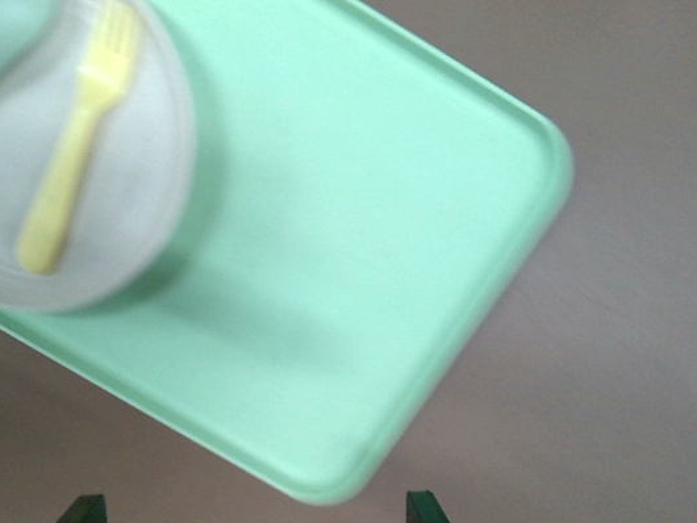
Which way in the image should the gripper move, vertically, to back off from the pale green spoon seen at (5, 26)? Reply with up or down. down
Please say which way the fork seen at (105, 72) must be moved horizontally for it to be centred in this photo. right
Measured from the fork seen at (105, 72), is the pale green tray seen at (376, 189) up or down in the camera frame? down
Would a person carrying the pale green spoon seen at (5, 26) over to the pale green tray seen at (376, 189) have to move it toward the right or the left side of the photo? right
